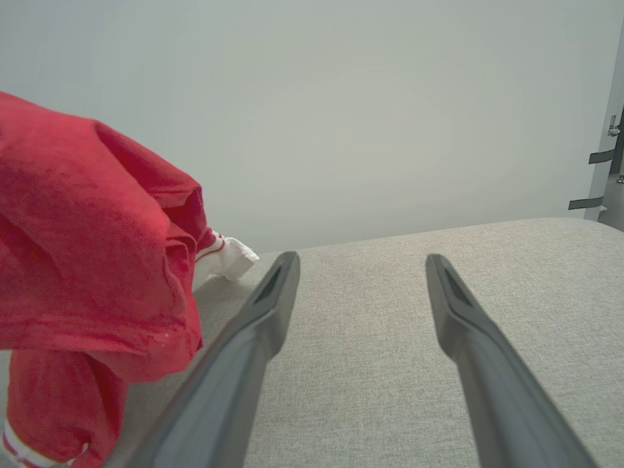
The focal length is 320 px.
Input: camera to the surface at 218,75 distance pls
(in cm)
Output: 53.4 centimeters
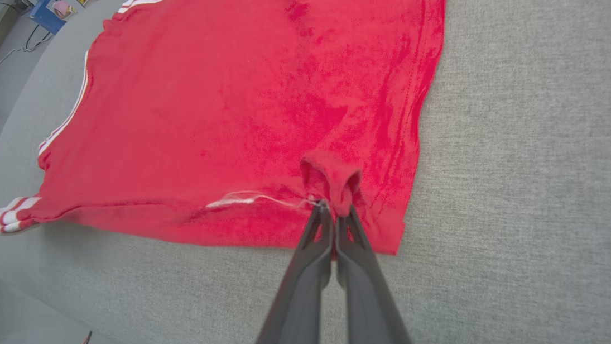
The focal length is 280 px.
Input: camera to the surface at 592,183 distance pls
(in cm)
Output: 11.9 centimeters
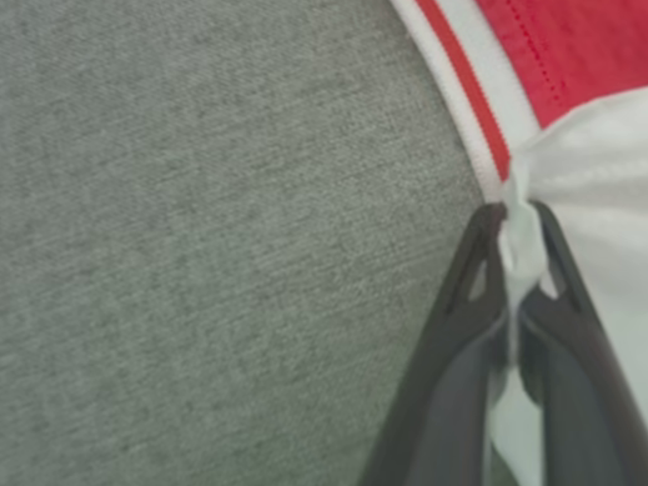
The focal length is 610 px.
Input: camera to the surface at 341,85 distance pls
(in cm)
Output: 12.2 centimeters
